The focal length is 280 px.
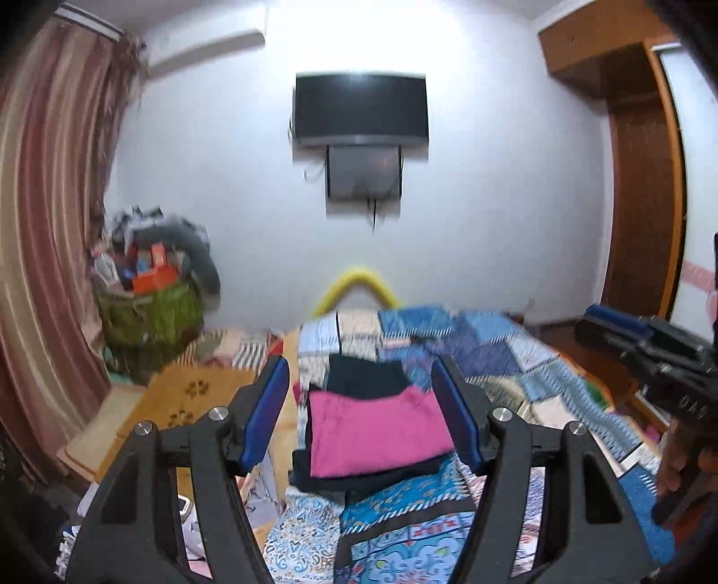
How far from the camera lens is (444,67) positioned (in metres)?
1.222

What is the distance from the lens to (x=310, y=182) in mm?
1427

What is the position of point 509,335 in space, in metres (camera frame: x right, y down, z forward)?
(0.464, 0.141, 0.764)

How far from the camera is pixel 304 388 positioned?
2.092 ft

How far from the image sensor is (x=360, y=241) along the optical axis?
1.545 metres

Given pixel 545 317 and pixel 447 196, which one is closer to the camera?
pixel 447 196

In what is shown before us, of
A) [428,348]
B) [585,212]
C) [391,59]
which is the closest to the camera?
[428,348]

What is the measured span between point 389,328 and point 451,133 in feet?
4.053

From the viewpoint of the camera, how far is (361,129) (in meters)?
1.284

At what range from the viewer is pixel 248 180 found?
4.571ft

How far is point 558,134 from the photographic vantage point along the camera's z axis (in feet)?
4.499

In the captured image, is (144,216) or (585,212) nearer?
(144,216)

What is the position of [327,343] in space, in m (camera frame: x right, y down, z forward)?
(-0.094, 0.157, 0.798)

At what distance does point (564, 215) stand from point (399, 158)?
1.319 m

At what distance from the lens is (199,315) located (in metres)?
1.506

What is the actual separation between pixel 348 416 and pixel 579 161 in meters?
2.299

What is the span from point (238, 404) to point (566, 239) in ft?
7.437
